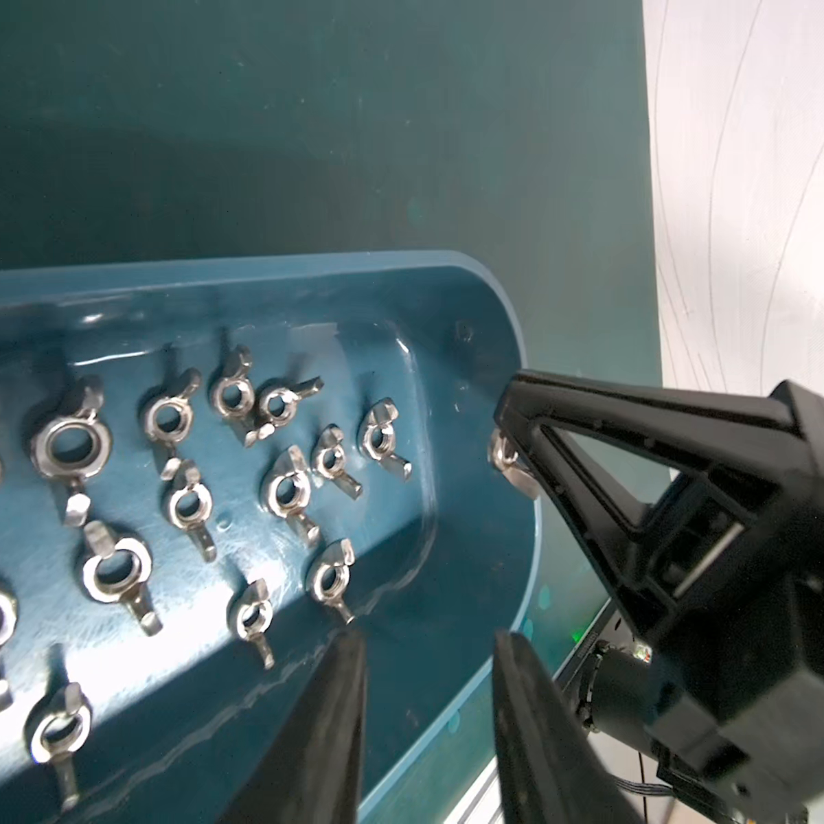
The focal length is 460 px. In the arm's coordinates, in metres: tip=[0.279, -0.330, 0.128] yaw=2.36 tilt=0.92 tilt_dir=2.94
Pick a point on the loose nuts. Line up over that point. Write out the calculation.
Loose nuts: pixel (69, 446)
Going straight down, the gripper lands at: (210, 543)
Error right in the picture ≈ -0.042 m
Error up in the picture ≈ 0.038 m
Picture right, in the arm's axes = (cos(yaw), sin(yaw)) = (cos(2.36), sin(2.36)) = (-0.710, 0.704)
Picture up, in the arm's axes = (-sin(yaw), cos(yaw)) = (-0.704, -0.710)
Move = error right × picture right + error up × picture up = -0.042 × (-0.710, 0.704) + 0.038 × (-0.704, -0.710) = (0.003, -0.057) m
Target = tip + move = (0.279, -0.330) + (0.003, -0.057) = (0.282, -0.387) m
Distance to move = √(0.003² + (-0.057)²) = 0.057 m
Lined up before moving (within 0.02 m)? 0.057 ≥ 0.02, so no
